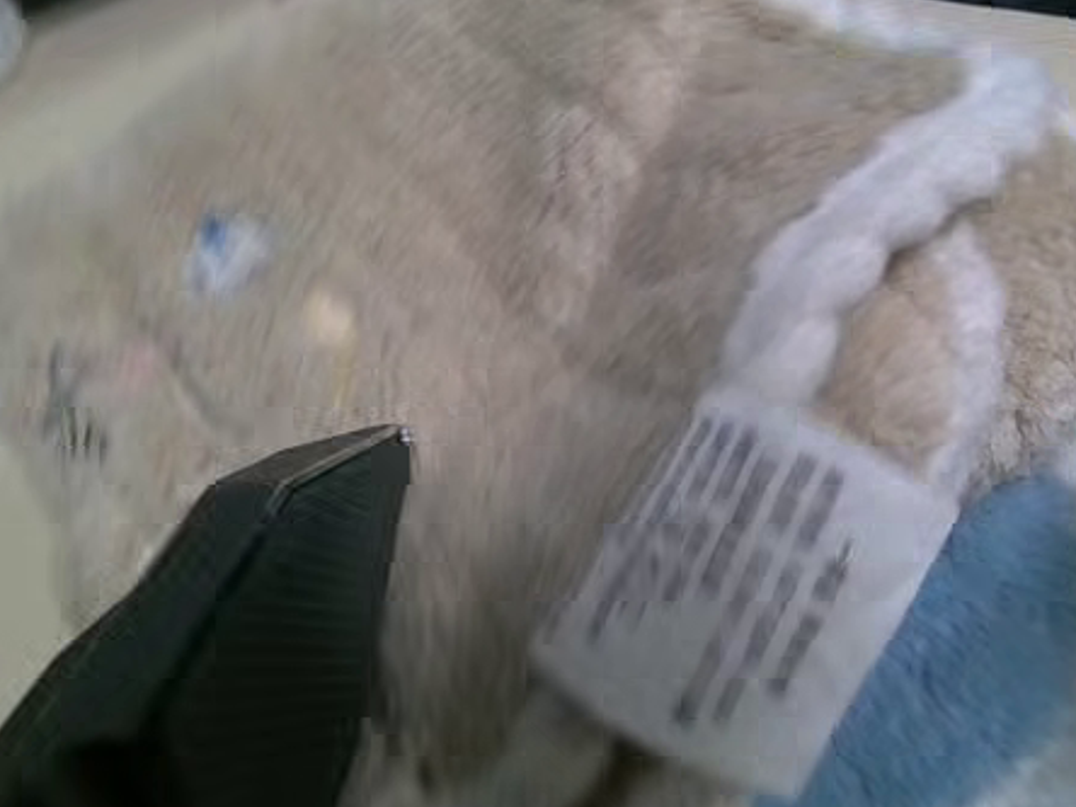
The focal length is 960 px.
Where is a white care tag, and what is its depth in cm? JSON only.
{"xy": [720, 636], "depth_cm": 7.4}
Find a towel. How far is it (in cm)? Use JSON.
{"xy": [592, 166], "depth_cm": 12.6}
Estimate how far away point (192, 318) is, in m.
0.116
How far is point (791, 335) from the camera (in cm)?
9.0
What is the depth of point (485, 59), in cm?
13.5
